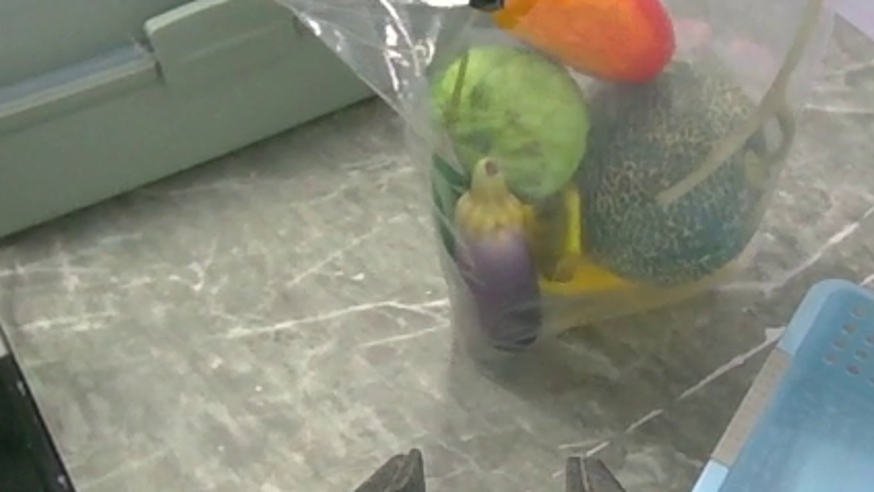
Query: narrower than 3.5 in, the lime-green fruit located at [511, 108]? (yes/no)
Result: yes
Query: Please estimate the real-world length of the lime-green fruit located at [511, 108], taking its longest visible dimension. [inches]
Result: about 3.0 in
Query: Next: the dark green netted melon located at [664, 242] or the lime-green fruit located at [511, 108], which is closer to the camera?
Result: the lime-green fruit
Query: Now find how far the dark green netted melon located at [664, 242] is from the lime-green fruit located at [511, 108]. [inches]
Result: about 4.7 in
